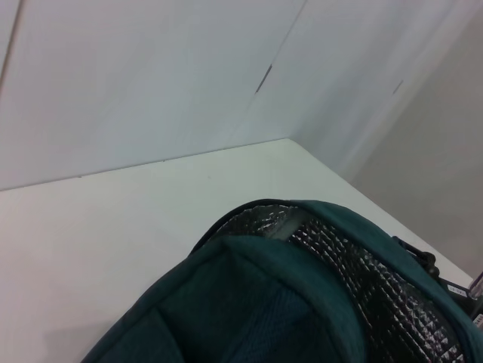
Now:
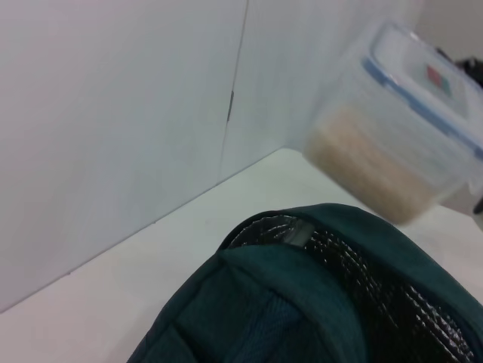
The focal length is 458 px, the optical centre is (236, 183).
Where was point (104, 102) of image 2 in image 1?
[170, 27]
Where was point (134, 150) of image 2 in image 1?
[174, 84]
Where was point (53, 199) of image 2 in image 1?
[95, 99]
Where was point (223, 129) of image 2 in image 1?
[248, 98]
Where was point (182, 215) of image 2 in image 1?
[187, 164]
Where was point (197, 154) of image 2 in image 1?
[220, 112]
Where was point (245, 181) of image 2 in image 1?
[249, 155]
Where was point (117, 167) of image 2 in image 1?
[155, 94]
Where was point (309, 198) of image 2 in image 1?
[302, 189]
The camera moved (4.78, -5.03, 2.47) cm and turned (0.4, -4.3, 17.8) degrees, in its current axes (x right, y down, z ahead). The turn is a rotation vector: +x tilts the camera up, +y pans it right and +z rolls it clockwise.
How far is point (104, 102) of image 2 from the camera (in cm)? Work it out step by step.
Same point in image 1: (170, 27)
Lens distortion: small
Corrected for the turn = (170, 27) rotated by (-0.4, 4.3, -17.8) degrees = (161, 54)
Shift in x = 161 − 104 = 57 px
Pixels from centre = 161 − 236 = -75 px
Depth = (focal length × move right − pixels from centre × move ahead) ÷ shift = (458 × 4.78 − (-75) × 2.47) ÷ 57 = (2189.24 − (-185.25)) ÷ 57 = 2374.49 ÷ 57 = 41.7 cm
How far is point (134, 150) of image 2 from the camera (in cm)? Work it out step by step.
Same point in image 1: (174, 84)
Lens distortion: small
Corrected for the turn = (174, 84) rotated by (-0.4, 4.3, -17.8) degrees = (182, 106)
Shift in x = 182 − 134 = 48 px
Pixels from centre = 182 − 236 = -54 px
Depth = (focal length × move right − pixels from centre × move ahead) ÷ shift = (458 × 4.78 − (-54) × 2.47) ÷ 48 = (2189.24 − (-133.38)) ÷ 48 = 2322.62 ÷ 48 = 48.4 cm
